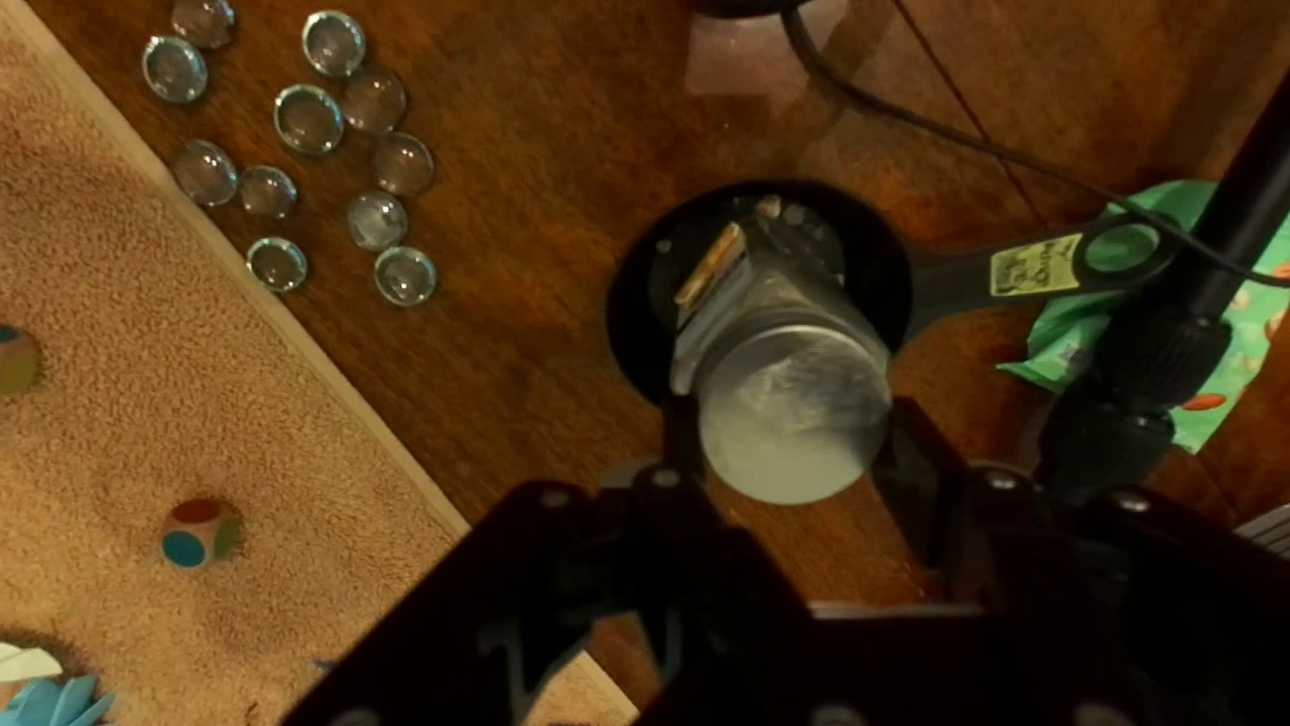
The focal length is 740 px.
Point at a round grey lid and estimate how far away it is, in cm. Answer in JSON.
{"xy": [794, 394], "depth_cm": 16.0}
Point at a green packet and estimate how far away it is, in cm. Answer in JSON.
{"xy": [1072, 321], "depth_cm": 25.5}
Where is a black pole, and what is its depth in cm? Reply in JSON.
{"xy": [1166, 339], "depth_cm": 22.4}
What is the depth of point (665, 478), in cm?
12.5
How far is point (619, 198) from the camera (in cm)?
24.9
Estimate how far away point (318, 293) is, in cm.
26.1
